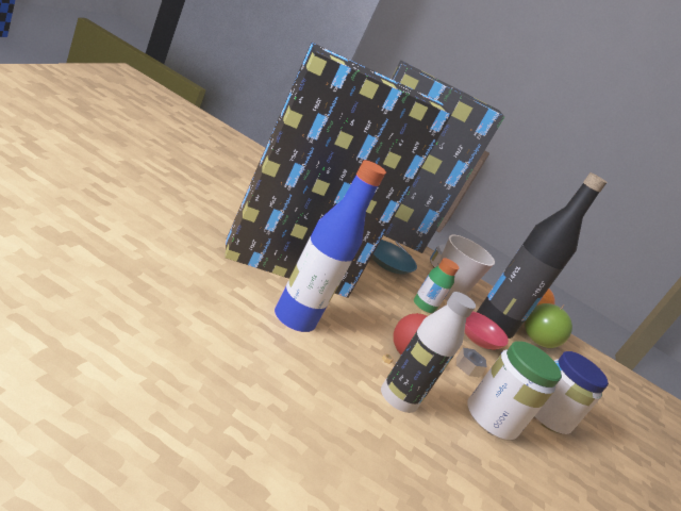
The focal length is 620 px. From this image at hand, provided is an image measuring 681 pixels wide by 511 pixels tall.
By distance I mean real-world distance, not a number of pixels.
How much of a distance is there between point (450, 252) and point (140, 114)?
634 mm

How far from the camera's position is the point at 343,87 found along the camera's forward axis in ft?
2.497

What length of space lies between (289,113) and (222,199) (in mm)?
292

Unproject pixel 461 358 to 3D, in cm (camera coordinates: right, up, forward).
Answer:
(17.6, -14.9, 89.8)

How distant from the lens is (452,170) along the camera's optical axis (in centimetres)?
113.5

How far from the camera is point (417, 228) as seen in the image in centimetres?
118.9

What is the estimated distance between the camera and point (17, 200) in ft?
2.475

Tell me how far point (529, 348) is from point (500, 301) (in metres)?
0.250

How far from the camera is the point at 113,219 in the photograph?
815 millimetres

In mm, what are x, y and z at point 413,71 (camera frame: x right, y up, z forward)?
(126, 316, 1062)

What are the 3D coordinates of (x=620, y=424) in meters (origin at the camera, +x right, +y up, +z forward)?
(0.445, -0.268, 0.982)

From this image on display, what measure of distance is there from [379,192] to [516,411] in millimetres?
334

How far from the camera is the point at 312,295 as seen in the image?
766mm

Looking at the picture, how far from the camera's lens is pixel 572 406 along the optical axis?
0.840m

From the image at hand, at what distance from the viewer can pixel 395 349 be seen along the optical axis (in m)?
0.862

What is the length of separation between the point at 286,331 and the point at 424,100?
0.343 m

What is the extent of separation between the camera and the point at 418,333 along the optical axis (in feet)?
2.375

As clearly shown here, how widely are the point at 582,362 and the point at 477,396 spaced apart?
17.8cm

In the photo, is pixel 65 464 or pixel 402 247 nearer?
pixel 65 464
